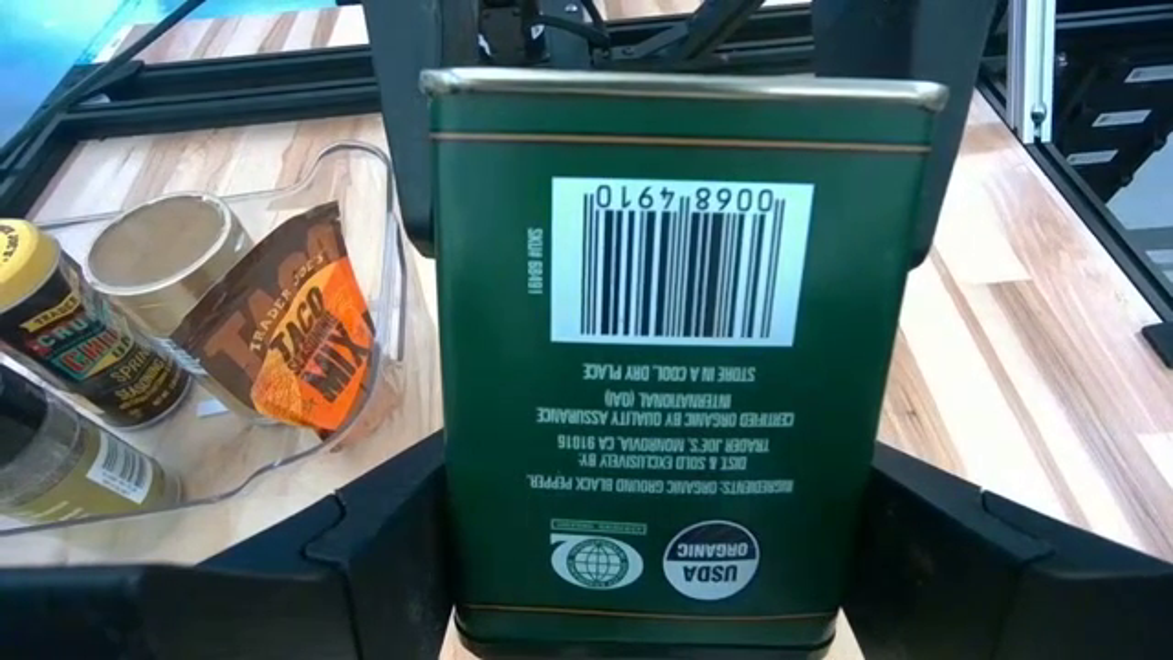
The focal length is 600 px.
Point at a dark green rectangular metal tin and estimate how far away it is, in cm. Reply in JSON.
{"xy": [532, 127], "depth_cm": 6.2}
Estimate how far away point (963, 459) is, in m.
0.285
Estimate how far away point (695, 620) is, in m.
0.083
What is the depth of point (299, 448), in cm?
30.8
